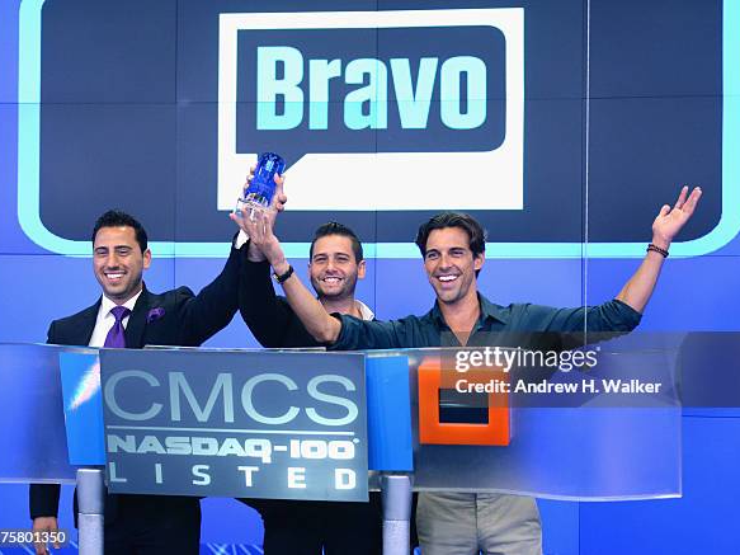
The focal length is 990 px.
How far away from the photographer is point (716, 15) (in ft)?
11.4

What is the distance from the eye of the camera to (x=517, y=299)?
3535mm

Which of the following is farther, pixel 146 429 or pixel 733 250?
pixel 733 250

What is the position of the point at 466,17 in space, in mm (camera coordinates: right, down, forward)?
(346, -933, 3543)

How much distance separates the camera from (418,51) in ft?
11.7

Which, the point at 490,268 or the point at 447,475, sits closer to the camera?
the point at 447,475

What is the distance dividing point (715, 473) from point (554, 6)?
1.73 m

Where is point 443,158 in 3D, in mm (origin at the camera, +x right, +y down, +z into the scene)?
(263, -427, 3535)

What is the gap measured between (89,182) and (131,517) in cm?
175

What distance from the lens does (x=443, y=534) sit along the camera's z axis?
2.17 m

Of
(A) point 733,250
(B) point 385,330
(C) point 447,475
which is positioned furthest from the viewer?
(A) point 733,250

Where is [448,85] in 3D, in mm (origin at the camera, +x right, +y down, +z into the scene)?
(283, -689, 3551)

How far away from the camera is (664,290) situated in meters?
3.48

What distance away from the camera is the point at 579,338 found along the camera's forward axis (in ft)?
8.43

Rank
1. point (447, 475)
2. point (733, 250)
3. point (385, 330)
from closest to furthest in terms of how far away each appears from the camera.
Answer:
point (447, 475) < point (385, 330) < point (733, 250)

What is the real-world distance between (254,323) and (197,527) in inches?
19.9

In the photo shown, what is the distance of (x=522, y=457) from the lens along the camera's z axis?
1.84 meters

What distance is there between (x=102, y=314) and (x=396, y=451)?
3.81 ft

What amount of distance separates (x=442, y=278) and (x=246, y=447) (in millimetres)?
836

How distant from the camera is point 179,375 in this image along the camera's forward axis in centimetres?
184

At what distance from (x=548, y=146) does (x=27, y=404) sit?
2154 mm

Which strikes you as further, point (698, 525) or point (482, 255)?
point (698, 525)

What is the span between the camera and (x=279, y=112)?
11.8 ft
